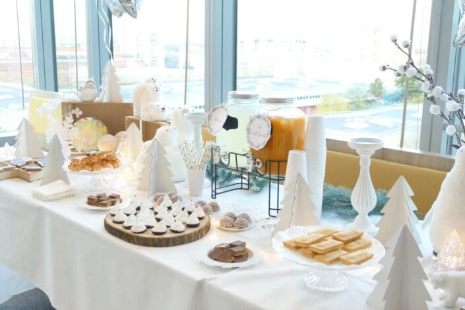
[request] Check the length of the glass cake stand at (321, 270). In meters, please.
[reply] About 0.28 m.
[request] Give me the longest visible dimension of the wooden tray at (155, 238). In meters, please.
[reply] About 0.30 m.
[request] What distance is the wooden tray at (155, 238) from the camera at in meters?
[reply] About 2.29 m.
